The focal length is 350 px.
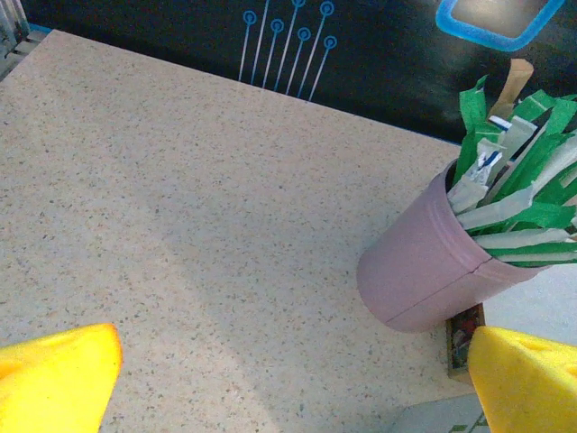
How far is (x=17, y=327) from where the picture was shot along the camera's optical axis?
27.7cm

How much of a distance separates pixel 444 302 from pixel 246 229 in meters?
0.20

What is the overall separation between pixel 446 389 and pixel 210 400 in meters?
0.22

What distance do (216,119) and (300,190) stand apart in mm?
147

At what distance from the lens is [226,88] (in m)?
0.49

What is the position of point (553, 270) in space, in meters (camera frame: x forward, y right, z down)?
(0.409, 0.312, 0.064)

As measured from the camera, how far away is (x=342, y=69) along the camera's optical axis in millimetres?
499

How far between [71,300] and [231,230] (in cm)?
15.7

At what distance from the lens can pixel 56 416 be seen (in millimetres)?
70

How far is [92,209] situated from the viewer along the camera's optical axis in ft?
1.14

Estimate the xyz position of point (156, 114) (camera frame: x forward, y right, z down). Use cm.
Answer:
(43.7, -16.5, -12.7)

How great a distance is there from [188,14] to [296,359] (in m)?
0.44

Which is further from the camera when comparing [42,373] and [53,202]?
[53,202]

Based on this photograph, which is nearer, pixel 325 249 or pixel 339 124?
pixel 325 249

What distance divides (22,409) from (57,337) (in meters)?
0.02

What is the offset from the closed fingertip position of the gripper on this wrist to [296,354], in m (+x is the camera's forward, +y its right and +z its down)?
(0.227, 0.006, 0.092)

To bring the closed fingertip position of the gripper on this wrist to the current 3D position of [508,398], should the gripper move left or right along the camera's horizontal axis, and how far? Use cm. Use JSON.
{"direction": "right", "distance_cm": 4.8}

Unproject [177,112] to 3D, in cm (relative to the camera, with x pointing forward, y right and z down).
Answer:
(44.7, -14.2, -13.2)

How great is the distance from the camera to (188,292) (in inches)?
12.85

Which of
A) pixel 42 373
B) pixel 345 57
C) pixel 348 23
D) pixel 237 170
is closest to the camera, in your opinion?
pixel 42 373

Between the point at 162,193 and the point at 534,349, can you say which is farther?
the point at 162,193

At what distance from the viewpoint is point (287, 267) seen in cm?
36.6

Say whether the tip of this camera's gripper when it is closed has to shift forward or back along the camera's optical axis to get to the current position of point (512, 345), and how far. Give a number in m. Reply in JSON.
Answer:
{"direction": "back", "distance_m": 0.017}

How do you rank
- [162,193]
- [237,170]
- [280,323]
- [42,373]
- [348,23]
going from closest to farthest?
[42,373] < [280,323] < [162,193] < [237,170] < [348,23]

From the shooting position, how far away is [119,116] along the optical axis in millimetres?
419

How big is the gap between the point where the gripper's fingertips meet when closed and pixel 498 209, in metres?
0.17

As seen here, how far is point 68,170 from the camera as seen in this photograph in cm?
36.4
